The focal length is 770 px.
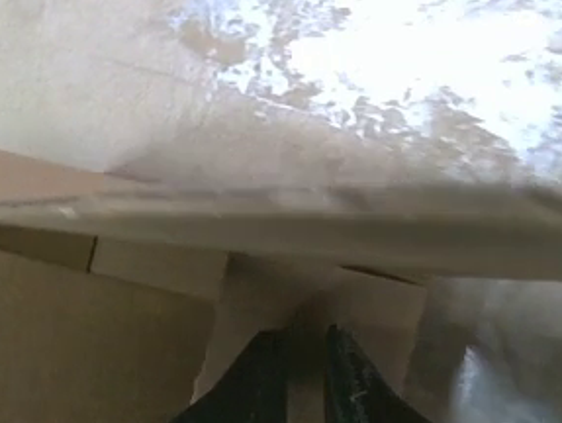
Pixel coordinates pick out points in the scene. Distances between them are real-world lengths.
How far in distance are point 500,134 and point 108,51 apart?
112 millimetres

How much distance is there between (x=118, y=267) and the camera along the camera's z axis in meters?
0.101

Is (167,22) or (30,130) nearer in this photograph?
(167,22)

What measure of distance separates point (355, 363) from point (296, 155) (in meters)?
0.074

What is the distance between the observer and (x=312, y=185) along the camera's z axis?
0.183 m

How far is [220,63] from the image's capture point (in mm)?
194

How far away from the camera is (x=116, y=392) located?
0.106 metres

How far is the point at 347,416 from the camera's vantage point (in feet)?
0.326

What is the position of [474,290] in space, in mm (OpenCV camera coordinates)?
(42, 17, 164)

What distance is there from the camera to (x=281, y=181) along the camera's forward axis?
0.188 metres

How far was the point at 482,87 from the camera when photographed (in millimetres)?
158

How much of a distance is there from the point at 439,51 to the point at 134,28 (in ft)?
0.284

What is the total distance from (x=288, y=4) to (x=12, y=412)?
0.390 feet

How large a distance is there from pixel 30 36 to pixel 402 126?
4.79 inches

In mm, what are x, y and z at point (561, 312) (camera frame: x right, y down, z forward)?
(57, 21, 154)

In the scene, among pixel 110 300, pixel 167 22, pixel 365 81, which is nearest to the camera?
pixel 110 300

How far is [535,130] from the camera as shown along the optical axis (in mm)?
153

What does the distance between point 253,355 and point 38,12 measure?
145mm

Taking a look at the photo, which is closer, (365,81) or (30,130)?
(365,81)

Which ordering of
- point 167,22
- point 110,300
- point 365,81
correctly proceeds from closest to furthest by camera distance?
point 110,300, point 365,81, point 167,22

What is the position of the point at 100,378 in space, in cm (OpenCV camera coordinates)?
(-2.4, 2.3, 10.4)

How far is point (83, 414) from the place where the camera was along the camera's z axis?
0.336 ft
